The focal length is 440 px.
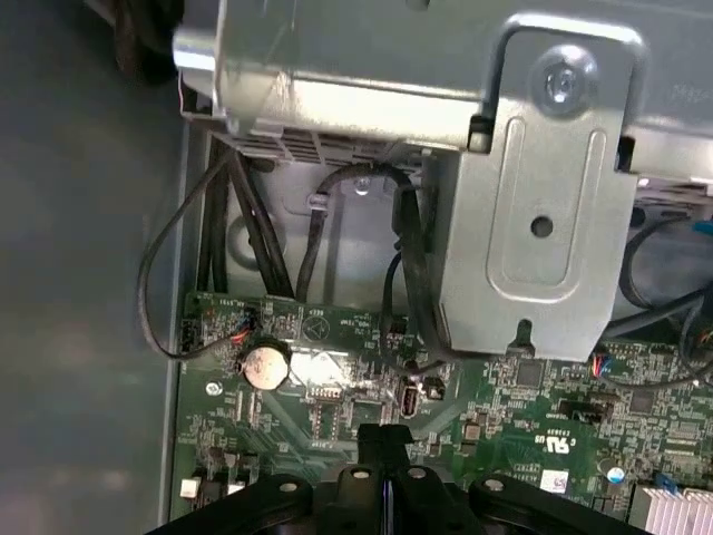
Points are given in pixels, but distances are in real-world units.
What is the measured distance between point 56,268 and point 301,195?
120 millimetres

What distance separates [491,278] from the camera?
0.388 feet

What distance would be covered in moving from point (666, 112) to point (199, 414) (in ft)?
0.69

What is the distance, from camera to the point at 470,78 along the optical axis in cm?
11.3

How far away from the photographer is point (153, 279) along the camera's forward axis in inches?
6.58

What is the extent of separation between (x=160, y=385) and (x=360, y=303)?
3.80 inches

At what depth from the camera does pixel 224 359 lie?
0.671 feet

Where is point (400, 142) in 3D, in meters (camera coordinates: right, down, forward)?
(0.012, -0.035, 0.117)

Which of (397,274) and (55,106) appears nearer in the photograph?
(55,106)

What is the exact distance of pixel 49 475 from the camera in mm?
115

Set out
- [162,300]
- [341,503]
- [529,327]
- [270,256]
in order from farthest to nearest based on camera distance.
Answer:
1. [270,256]
2. [162,300]
3. [529,327]
4. [341,503]

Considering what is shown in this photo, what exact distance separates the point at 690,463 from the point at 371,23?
0.824ft

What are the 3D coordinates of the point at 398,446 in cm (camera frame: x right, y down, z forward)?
(1.3, 5.2, 13.2)

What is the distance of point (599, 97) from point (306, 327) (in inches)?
5.62

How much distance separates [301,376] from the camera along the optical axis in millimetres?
206

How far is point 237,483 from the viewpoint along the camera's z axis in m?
0.20

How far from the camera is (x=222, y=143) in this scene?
0.18 meters

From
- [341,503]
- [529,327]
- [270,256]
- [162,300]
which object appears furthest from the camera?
[270,256]

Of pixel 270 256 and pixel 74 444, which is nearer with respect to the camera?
pixel 74 444

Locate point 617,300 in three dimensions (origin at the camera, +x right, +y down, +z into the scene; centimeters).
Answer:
(13.2, 1.3, 21.9)

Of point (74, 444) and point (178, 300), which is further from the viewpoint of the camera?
point (178, 300)

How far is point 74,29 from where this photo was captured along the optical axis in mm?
106
